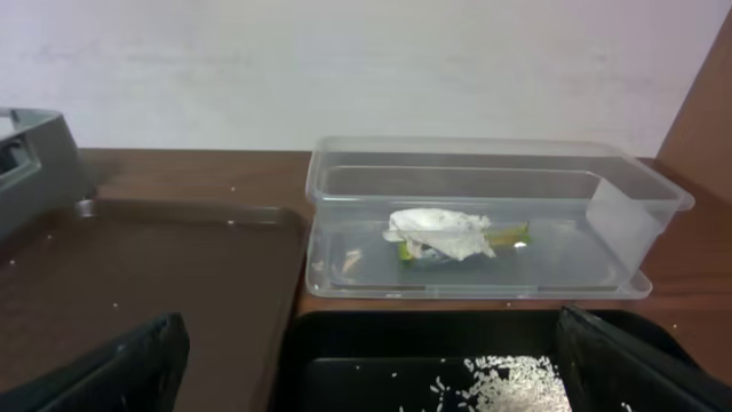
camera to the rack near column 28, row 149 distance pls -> 40.0 cm
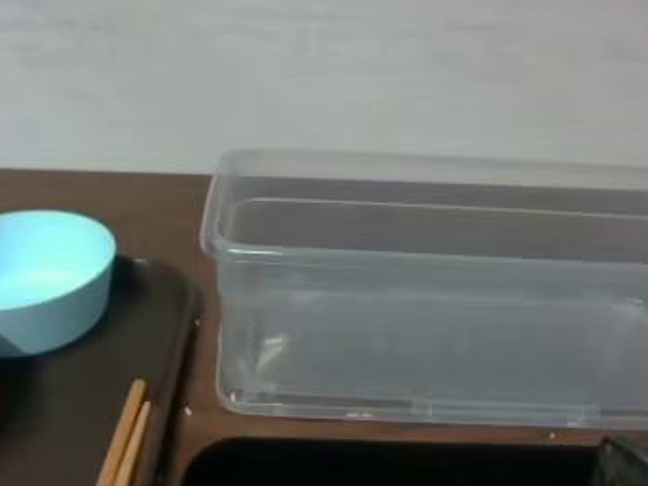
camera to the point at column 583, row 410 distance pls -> 35.4 cm
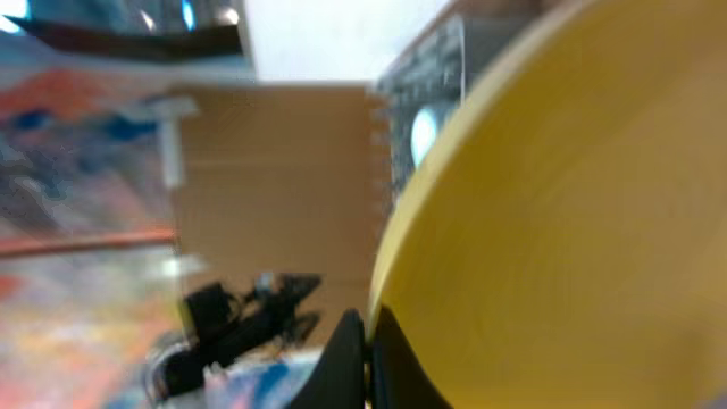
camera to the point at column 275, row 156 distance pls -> 110.0 cm
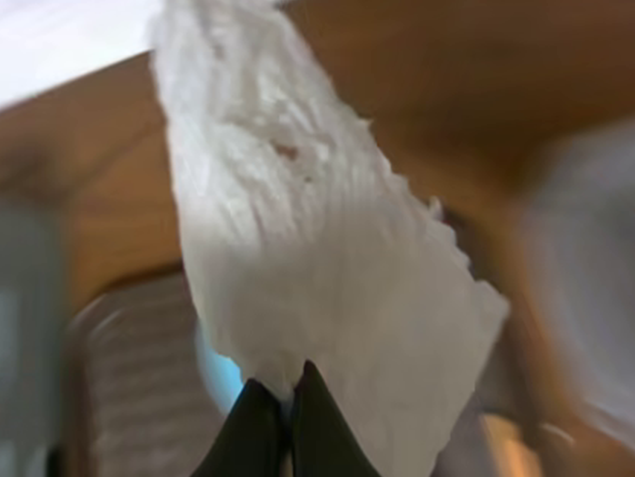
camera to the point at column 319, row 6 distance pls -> 38.5 cm
